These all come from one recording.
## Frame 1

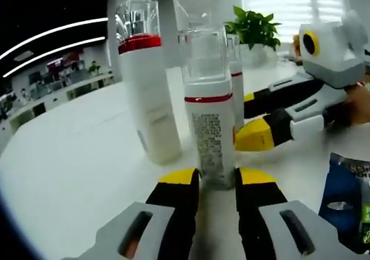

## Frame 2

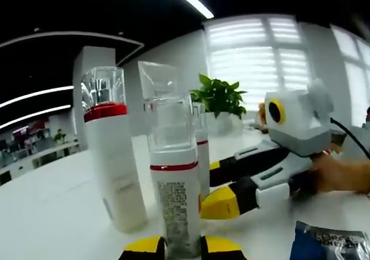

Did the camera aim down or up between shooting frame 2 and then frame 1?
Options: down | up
down
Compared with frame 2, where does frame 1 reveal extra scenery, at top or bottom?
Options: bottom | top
bottom
